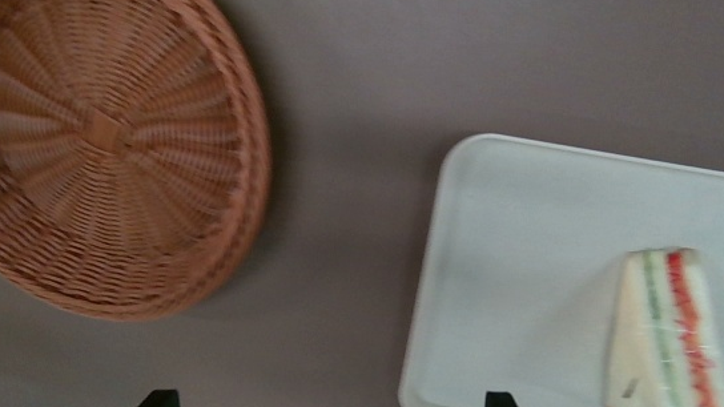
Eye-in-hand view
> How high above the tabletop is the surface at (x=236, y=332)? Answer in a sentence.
The surface at (x=236, y=332) is 0 mm above the tabletop.
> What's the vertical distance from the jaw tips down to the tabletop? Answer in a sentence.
The fingertips are 257 mm off the tabletop.
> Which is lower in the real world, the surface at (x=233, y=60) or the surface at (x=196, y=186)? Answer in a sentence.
The one that's lower is the surface at (x=196, y=186).
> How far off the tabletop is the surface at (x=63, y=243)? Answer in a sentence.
The surface at (x=63, y=243) is 18 mm above the tabletop.
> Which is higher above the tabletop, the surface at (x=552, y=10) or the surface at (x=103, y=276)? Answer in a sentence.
Of the surface at (x=552, y=10) and the surface at (x=103, y=276), the surface at (x=103, y=276) is higher.
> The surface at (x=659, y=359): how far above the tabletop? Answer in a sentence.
Measured up from the tabletop, the surface at (x=659, y=359) is at 64 mm.
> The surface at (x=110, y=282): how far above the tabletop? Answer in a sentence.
Measured up from the tabletop, the surface at (x=110, y=282) is at 33 mm.
